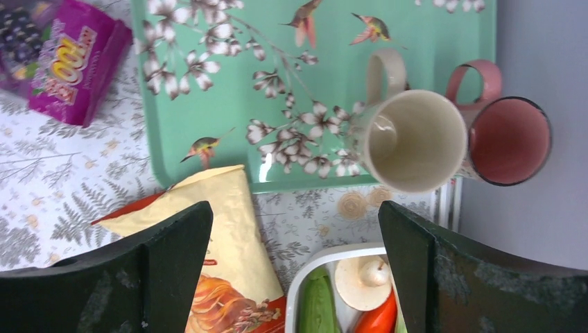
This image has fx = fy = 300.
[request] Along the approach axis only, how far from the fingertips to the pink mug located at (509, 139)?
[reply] 148 millimetres
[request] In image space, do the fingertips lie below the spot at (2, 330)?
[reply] no
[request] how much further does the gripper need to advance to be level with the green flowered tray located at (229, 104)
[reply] 230 millimetres
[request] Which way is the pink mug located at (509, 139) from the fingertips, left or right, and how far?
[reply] right by 229 millimetres
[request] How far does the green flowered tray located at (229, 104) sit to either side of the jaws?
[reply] left by 87 millimetres
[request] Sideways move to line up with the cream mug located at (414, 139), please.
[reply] right by 135 millimetres
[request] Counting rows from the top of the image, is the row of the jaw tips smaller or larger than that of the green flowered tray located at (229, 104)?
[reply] larger
